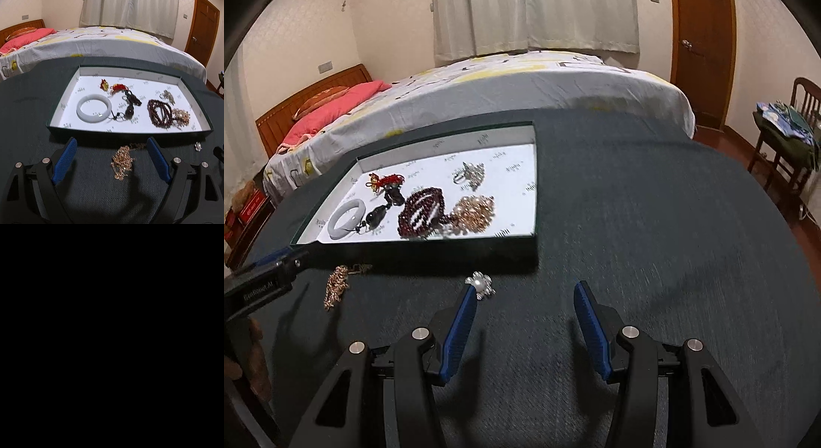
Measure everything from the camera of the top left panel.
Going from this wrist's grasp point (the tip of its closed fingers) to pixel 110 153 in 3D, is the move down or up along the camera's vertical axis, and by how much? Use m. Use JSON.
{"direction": "down", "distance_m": 0.029}

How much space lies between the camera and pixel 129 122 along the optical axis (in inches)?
7.70

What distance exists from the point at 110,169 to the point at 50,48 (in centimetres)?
66.5

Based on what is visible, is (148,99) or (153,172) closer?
(153,172)

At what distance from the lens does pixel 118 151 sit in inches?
5.92

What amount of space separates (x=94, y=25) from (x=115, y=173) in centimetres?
200.3

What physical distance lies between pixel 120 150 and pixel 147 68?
0.387 meters

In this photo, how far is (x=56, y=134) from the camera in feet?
0.500

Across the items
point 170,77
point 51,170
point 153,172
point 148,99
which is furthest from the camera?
point 170,77

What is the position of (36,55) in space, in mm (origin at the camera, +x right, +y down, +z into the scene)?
(-481, -355, 473)

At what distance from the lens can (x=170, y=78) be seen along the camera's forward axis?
292 millimetres

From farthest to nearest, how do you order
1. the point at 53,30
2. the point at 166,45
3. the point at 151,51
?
the point at 53,30 > the point at 166,45 > the point at 151,51

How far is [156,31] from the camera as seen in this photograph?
1.305 m

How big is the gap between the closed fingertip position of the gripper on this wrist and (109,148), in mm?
37

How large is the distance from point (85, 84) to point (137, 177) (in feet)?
0.783

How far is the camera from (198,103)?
0.695 ft

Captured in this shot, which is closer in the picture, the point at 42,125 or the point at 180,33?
the point at 42,125

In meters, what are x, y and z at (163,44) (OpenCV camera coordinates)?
(0.386, -0.504, 0.606)

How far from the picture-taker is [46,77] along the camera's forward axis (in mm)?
291

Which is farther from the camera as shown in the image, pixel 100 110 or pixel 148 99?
pixel 148 99

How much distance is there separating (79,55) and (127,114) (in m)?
0.467

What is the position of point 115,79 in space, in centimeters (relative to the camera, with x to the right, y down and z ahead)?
(1.1, -9.0, 28.8)

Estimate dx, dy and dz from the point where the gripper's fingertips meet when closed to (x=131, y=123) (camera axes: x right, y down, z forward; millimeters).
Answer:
(35, -12, 62)

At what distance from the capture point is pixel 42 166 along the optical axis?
6.1cm

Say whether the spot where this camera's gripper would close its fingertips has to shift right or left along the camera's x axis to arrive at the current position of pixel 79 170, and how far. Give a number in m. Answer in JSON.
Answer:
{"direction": "left", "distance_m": 0.048}

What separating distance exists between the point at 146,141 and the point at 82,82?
0.709ft
